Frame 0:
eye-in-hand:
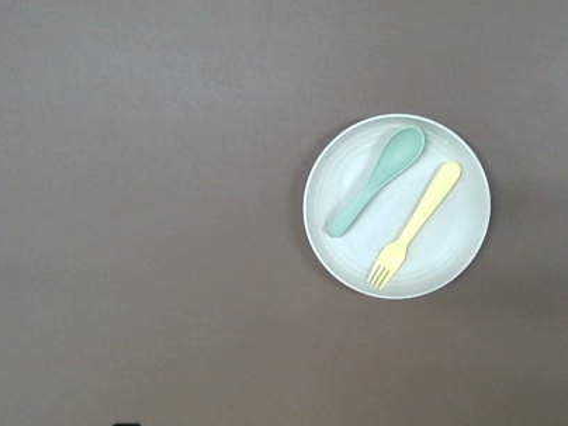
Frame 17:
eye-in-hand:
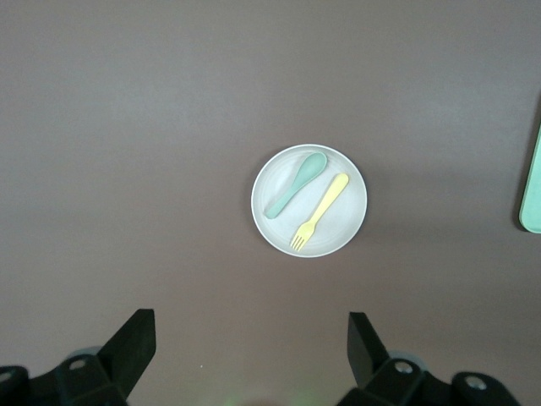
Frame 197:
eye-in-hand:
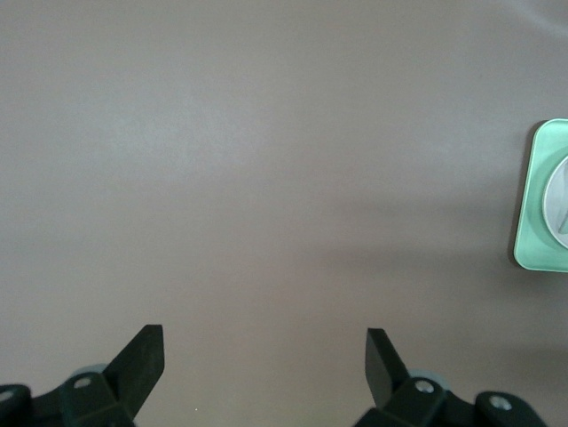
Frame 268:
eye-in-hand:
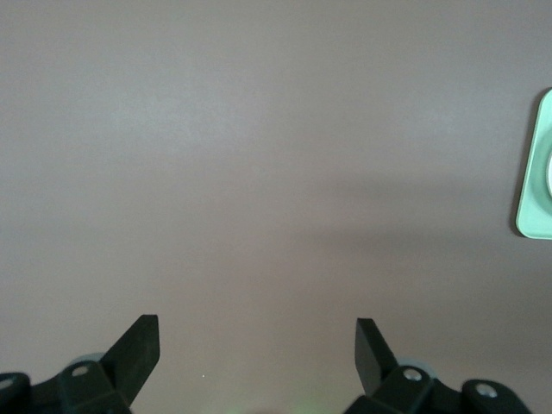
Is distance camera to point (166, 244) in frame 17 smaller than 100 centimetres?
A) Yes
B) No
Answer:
A
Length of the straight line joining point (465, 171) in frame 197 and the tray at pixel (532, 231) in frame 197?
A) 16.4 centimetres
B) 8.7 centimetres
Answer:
A
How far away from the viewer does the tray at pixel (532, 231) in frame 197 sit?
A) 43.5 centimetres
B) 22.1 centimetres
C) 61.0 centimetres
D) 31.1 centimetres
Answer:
C
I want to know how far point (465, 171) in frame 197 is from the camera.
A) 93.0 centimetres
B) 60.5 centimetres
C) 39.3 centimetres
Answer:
B
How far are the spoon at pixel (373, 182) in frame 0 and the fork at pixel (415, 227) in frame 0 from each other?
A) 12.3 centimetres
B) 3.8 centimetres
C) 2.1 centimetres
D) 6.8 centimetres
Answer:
D
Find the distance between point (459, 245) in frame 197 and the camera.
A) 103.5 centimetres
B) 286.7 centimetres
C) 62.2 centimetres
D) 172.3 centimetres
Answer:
C
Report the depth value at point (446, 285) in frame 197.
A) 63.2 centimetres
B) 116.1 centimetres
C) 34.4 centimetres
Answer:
A
